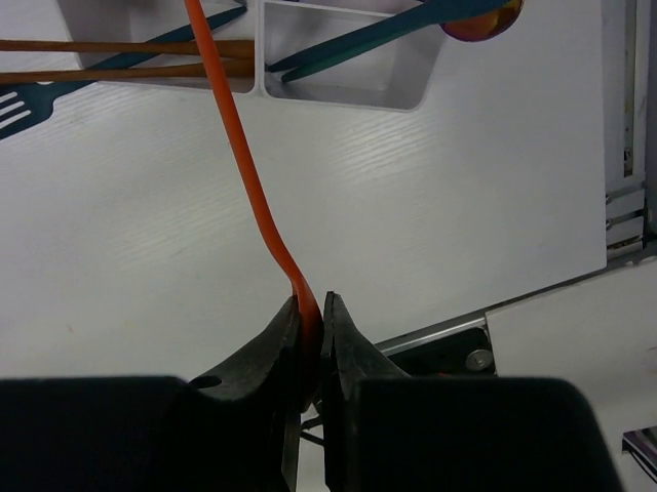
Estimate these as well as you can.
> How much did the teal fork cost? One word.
Unknown
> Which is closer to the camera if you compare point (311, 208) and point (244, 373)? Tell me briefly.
Closer: point (244, 373)
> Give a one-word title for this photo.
Utensils
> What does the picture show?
A dark gripper holds a long orange object over a white surface, with teal utensils and wooden sticks in a pale tray nearby.
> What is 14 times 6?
14 times 6 is 84.
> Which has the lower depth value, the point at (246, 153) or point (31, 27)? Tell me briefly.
The point at (246, 153), it seems.
